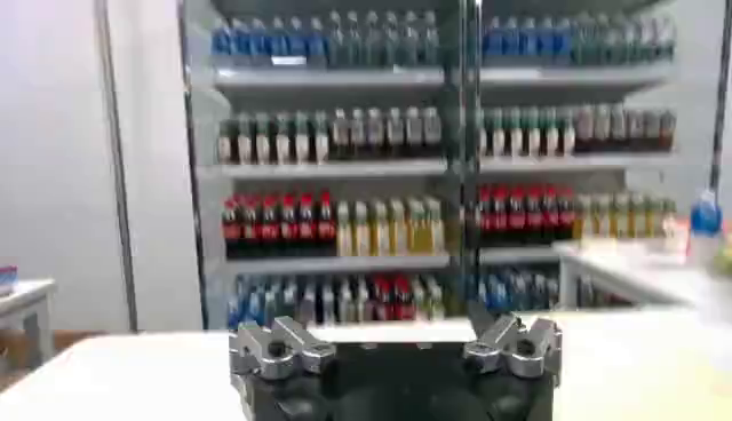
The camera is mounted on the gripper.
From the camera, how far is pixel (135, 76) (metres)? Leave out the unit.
1.91
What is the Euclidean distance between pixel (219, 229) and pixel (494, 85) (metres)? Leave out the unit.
1.23
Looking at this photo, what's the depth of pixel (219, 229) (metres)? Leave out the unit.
1.45
